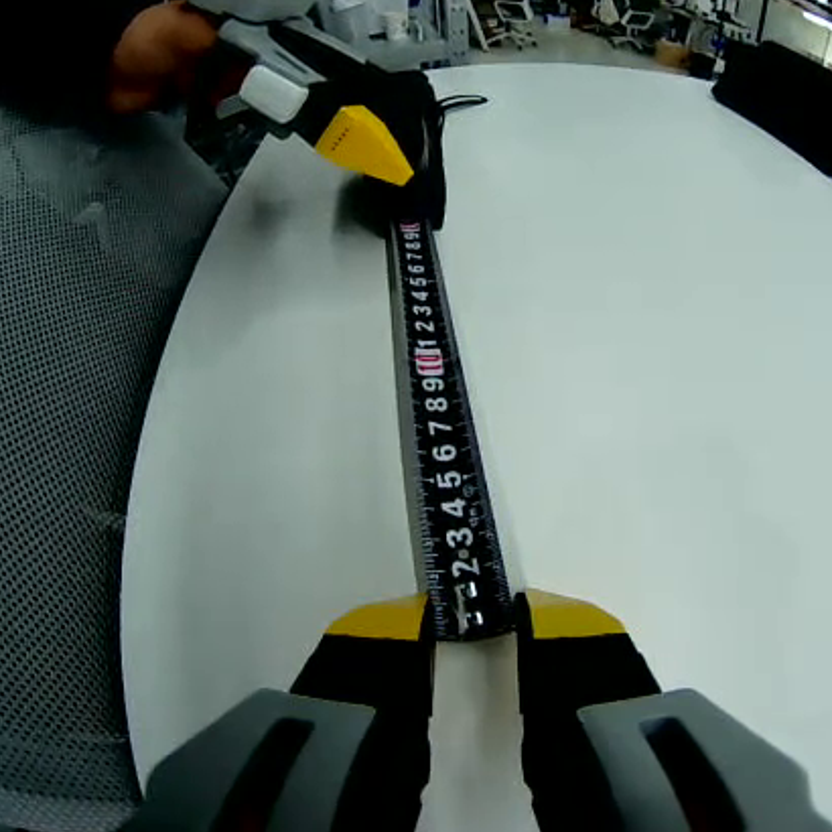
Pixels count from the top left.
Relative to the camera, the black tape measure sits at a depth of 11 cm.
